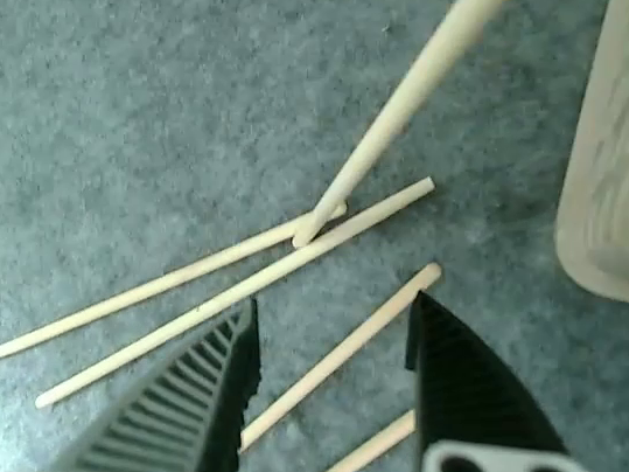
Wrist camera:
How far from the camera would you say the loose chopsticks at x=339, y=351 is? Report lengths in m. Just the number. 0.202
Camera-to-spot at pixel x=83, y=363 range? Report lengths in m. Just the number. 0.242
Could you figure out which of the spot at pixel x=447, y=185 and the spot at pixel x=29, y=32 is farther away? spot at pixel x=29, y=32
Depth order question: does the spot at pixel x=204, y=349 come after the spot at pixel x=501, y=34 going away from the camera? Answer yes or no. no
